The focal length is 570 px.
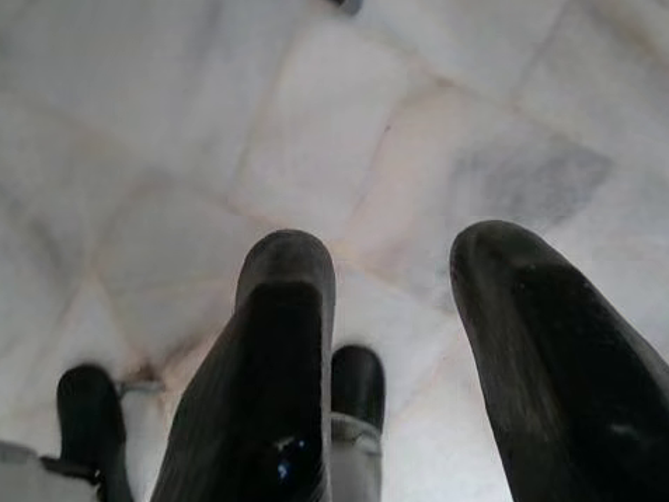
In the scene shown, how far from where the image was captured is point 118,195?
2.184 ft

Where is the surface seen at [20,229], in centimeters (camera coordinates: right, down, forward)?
(-37.9, -2.6, 66.7)

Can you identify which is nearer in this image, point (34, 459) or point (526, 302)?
point (526, 302)

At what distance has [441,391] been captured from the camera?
633 mm

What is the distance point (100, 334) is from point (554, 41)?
2.090 ft

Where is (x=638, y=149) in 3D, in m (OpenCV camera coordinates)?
(0.350, -0.117, 0.652)

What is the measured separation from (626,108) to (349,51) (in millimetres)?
330

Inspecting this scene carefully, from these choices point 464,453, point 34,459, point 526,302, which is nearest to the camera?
point 526,302

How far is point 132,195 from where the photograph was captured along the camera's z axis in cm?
66.5

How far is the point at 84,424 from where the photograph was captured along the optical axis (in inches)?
23.17

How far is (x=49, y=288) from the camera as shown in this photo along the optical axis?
2.165 feet

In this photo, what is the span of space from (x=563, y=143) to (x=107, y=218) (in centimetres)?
54.2

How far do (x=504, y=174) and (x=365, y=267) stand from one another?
19.3 centimetres

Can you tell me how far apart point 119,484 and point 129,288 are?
21.2 centimetres

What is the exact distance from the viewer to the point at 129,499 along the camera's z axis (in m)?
0.61

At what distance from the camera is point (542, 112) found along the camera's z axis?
65.7cm

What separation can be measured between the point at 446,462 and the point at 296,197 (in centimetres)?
33.9

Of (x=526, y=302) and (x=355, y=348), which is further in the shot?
(x=355, y=348)

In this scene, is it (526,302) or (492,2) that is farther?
(492,2)

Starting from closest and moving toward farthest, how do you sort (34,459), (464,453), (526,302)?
(526,302)
(34,459)
(464,453)

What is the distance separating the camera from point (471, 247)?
95 mm

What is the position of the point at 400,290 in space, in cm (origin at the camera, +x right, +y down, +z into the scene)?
(7.3, 4.5, 64.4)

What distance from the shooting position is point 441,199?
0.65m
